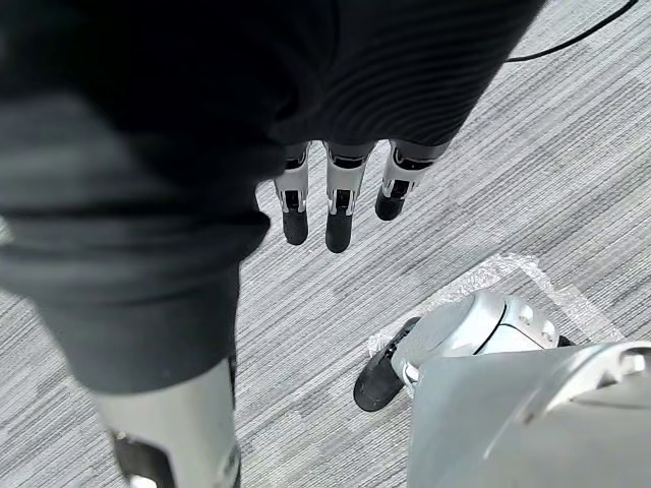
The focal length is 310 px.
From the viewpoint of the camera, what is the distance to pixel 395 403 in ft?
1.656

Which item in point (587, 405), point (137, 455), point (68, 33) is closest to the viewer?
point (68, 33)

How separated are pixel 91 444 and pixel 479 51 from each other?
34.69 inches

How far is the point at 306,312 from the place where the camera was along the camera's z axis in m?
0.570

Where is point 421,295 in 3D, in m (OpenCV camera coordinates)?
(0.179, 0.066, 0.520)

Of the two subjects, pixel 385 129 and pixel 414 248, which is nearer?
pixel 385 129

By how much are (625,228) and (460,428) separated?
1.713 ft

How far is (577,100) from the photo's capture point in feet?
1.679

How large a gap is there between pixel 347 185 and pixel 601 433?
141mm

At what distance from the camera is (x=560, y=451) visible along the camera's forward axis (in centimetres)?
11.6

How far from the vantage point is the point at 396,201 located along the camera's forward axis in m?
0.168

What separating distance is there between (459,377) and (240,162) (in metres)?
0.200

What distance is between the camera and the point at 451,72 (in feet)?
0.220

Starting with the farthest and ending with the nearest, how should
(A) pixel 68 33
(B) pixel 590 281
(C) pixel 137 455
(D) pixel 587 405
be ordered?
(B) pixel 590 281, (D) pixel 587 405, (C) pixel 137 455, (A) pixel 68 33

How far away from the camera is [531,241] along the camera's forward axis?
1.619ft

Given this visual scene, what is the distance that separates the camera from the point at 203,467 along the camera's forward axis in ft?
0.213

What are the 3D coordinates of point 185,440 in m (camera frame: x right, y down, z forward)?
(-0.026, 0.036, 0.060)

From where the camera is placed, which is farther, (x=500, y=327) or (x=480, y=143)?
(x=480, y=143)

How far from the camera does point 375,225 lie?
567 millimetres

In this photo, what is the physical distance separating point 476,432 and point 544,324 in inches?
6.79

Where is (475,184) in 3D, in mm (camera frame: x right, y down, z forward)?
(277, -126, 531)

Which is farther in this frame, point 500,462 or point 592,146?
point 592,146

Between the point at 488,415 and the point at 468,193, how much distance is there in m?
0.460
